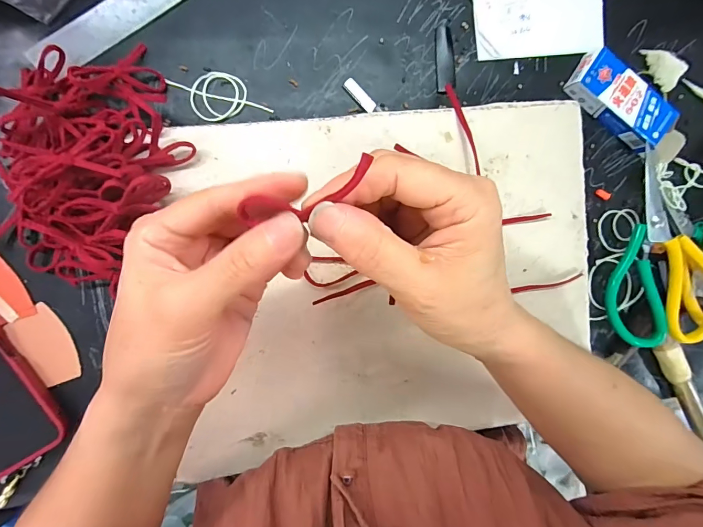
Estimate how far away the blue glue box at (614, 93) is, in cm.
35.8
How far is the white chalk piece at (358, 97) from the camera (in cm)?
33.8
